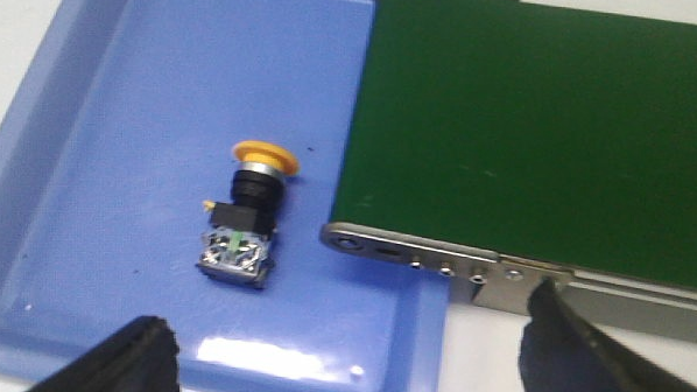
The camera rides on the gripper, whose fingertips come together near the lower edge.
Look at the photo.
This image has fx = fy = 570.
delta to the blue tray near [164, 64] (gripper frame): Left by 11.4 centimetres, then up by 3.5 centimetres, then forward by 29.0 centimetres
